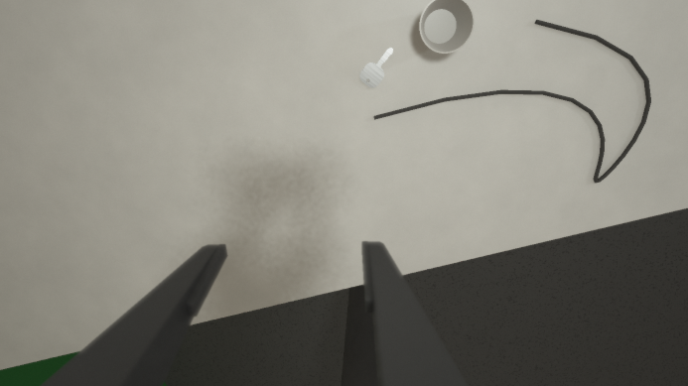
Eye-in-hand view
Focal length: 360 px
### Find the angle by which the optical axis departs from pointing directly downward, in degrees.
23

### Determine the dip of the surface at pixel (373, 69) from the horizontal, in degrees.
1

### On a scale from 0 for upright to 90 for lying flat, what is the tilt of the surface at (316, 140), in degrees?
90

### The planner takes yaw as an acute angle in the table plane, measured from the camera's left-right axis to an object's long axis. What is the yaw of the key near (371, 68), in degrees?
54

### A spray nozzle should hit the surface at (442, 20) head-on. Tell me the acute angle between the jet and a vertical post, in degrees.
0

